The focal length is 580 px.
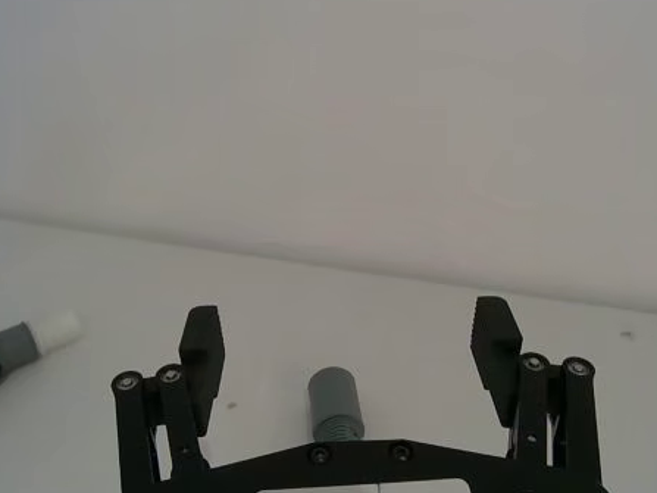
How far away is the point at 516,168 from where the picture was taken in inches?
15.16

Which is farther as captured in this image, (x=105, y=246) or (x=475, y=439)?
(x=105, y=246)

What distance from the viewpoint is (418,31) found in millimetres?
349

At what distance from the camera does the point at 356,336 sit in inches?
14.69

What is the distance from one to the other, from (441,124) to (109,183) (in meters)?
0.263

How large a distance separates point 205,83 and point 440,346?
234mm

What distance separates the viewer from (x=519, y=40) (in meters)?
0.341

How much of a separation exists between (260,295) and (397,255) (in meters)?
0.111

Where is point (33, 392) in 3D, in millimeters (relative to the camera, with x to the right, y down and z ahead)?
(-177, 87, 340)

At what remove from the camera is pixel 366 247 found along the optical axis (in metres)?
0.446

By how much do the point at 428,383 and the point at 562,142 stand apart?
174 millimetres

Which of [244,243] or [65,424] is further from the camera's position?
[244,243]

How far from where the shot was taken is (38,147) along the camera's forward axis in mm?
454

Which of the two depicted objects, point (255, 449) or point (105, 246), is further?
point (105, 246)

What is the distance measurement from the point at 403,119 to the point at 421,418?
189mm

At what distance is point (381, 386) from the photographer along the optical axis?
0.343 meters

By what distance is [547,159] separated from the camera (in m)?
0.378

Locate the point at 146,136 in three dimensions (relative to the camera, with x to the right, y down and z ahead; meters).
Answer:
(-0.135, -0.081, 0.428)

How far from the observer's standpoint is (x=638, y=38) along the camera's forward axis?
1.079 ft

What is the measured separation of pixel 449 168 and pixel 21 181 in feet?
1.141

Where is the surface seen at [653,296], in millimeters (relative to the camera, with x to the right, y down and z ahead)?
(236, 37, 420)
